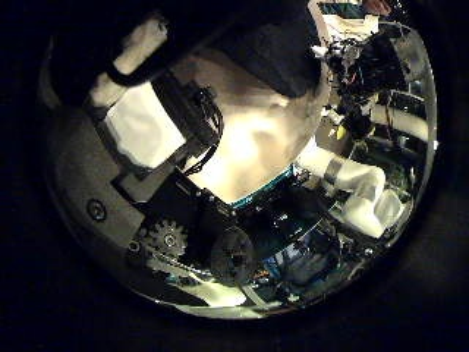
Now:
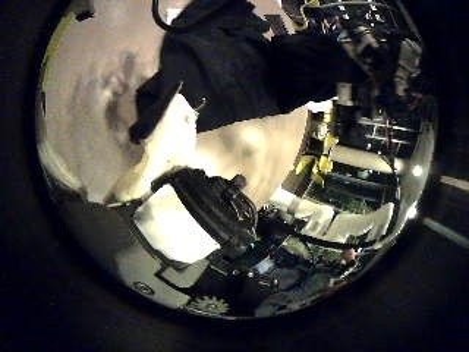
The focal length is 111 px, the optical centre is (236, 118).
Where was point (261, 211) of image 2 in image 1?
[291, 179]
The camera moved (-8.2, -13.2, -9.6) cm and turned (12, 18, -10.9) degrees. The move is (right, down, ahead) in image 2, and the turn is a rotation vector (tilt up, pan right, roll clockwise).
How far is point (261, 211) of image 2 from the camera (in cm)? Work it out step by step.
Same point in image 1: (291, 179)
Lens distortion: too large to triangulate
Estimated depth ~ 46.0 cm
